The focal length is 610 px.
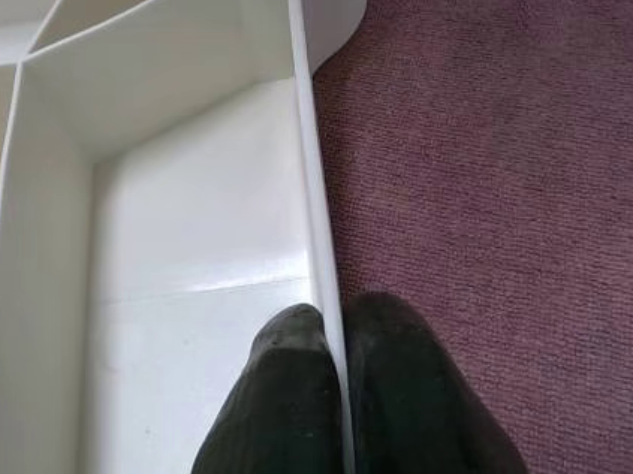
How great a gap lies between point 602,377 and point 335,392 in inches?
3.74

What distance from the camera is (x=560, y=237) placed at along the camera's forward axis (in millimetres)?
160

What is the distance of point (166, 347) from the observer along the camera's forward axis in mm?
143

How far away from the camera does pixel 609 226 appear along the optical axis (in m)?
0.161

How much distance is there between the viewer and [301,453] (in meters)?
0.060

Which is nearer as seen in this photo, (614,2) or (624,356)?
(624,356)

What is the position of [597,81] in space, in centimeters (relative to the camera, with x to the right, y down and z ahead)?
(8.0, -4.4, 18.2)

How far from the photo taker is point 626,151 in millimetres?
171

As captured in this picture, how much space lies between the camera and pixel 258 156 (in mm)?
165

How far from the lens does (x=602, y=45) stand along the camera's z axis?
189 mm

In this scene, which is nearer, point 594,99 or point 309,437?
point 309,437

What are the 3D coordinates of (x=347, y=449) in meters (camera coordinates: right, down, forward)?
(0.004, 0.025, 0.069)

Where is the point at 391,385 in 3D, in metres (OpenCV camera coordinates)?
(0.008, 0.017, 0.068)

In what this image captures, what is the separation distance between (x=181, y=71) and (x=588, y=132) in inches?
4.46

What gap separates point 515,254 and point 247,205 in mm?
70

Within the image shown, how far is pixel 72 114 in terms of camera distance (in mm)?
164

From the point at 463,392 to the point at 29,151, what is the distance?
0.411 feet

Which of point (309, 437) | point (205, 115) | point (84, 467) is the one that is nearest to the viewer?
point (309, 437)

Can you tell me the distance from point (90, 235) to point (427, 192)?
93 millimetres

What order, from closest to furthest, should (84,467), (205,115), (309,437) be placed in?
(309,437) → (84,467) → (205,115)

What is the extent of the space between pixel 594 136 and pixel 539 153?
0.016 meters

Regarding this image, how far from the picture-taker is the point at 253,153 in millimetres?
166

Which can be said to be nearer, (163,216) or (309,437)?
(309,437)
